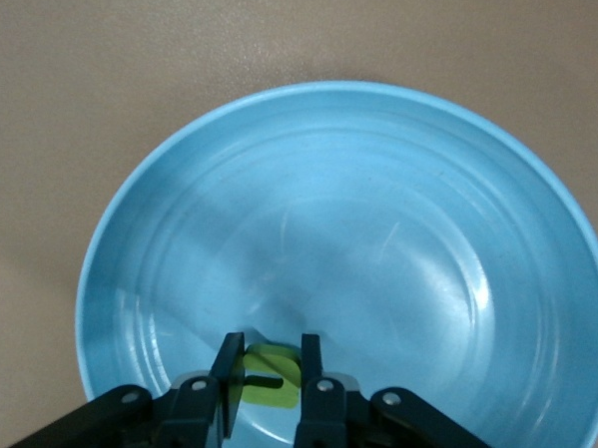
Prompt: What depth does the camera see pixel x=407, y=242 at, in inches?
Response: From where the picture was taken, pixel x=407, y=242 is about 6.2 in away.

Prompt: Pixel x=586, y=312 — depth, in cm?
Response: Pixel x=586, y=312 is at a depth of 13.9 cm.

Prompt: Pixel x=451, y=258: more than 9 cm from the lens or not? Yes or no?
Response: Yes.

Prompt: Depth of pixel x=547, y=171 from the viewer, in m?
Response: The camera sees pixel x=547, y=171 at a depth of 0.125 m.

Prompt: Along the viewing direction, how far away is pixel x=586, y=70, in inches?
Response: Pixel x=586, y=70 is at a depth of 5.7 in.

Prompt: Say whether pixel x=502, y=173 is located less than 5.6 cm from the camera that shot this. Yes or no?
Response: No.

